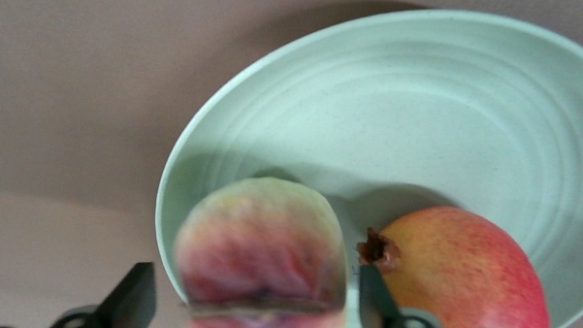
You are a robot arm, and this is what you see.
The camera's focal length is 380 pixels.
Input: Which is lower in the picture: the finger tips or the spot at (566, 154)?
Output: The finger tips are lower in the picture.
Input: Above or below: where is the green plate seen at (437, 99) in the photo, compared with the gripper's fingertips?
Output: In the photo, the green plate seen at (437, 99) is above the gripper's fingertips.
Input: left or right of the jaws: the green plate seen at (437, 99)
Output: From what I can see, right.
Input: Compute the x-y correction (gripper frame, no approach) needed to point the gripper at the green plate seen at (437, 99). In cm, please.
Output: Move the gripper 8.0 centimeters right and 7.7 centimeters up.
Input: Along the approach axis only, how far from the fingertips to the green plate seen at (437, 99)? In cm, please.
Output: About 1.3 centimeters along the axis.
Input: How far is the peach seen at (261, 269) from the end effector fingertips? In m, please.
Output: Close to 0.024 meters.
